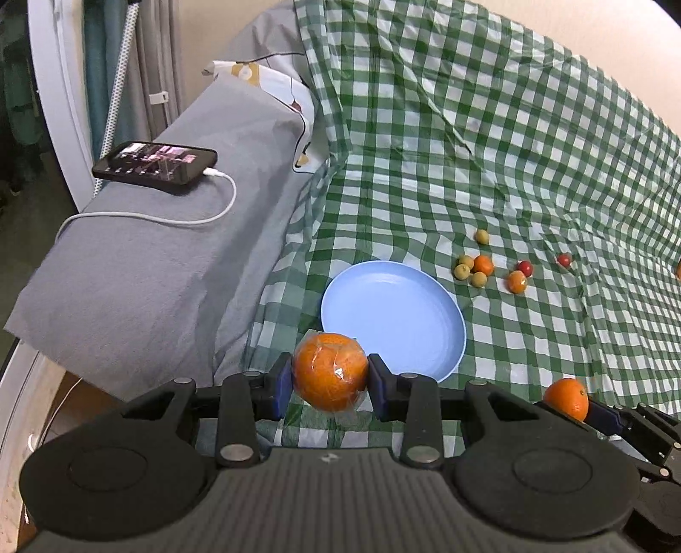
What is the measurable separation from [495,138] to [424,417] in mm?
747

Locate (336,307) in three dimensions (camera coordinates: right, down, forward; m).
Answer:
(0.006, 0.031, 0.409)

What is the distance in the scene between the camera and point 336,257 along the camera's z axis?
448 millimetres

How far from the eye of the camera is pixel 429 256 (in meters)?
0.517

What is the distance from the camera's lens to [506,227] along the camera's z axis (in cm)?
59.4

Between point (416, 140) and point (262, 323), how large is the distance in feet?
1.732

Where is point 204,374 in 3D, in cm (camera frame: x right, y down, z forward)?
(-13.0, 9.3, 29.7)

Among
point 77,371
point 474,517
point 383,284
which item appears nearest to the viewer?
point 474,517

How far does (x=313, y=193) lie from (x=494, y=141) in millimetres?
453

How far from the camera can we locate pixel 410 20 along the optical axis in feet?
1.576

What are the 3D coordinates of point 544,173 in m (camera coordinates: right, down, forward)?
(0.538, -0.279, 0.636)

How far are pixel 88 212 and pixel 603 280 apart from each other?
0.949 meters

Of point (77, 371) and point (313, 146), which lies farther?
point (313, 146)

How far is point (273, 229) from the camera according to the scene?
50.3 centimetres

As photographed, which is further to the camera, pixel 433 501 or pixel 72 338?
pixel 72 338

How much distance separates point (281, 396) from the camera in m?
0.099

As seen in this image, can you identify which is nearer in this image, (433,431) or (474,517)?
(474,517)

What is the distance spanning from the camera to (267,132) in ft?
1.438

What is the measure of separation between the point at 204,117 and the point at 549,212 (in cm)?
76.6

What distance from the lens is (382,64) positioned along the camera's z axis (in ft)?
1.796

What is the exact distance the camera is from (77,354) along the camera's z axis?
182mm

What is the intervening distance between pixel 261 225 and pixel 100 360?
333 millimetres

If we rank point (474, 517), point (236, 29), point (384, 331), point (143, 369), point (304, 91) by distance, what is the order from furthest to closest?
point (236, 29), point (304, 91), point (384, 331), point (143, 369), point (474, 517)
